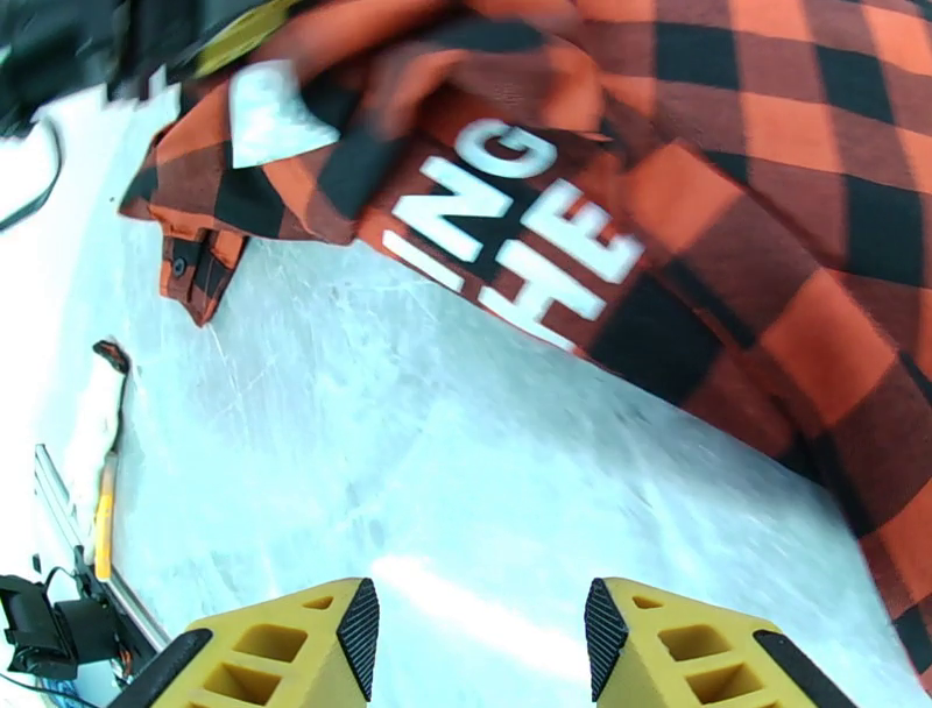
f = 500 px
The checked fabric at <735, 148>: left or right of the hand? Right.
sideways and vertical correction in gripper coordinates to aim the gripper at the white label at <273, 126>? Left: 8.6 centimetres and up: 9.0 centimetres.
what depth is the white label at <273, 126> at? ~17.2 centimetres.
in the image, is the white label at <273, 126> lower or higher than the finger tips Higher.
